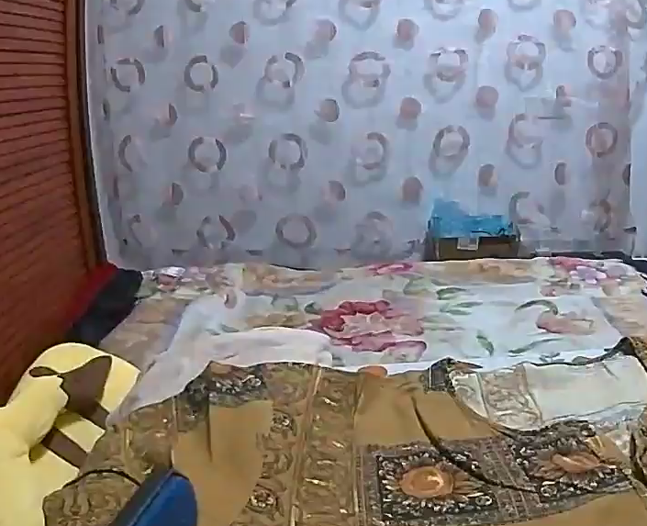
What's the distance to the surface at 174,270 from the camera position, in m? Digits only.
1.58
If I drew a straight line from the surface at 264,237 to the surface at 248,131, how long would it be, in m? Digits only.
0.43
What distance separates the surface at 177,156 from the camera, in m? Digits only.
2.23
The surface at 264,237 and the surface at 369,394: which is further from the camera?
surface at 264,237
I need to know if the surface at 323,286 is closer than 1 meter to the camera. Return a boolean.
False
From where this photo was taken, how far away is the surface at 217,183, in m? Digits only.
2.25
